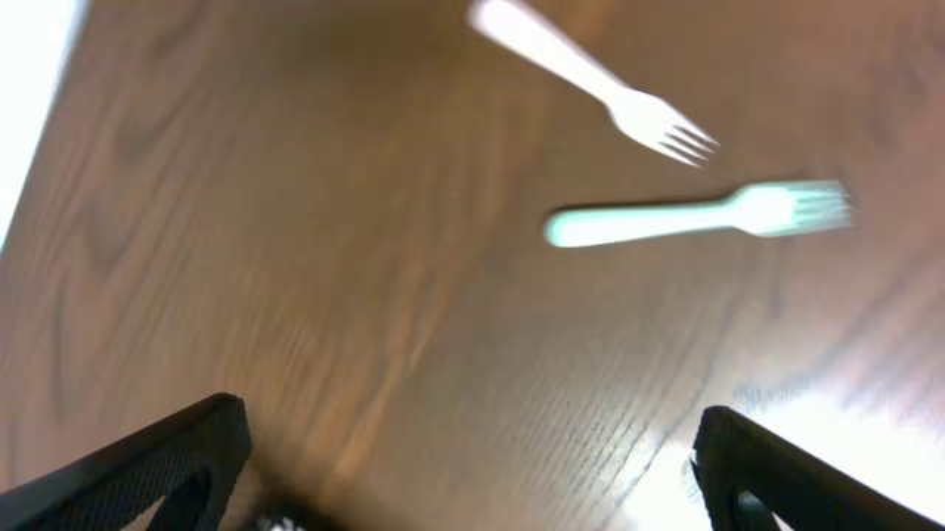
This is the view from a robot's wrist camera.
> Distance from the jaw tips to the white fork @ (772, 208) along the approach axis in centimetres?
19.3 centimetres along the approach axis.
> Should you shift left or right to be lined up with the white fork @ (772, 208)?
Confirmed: right.
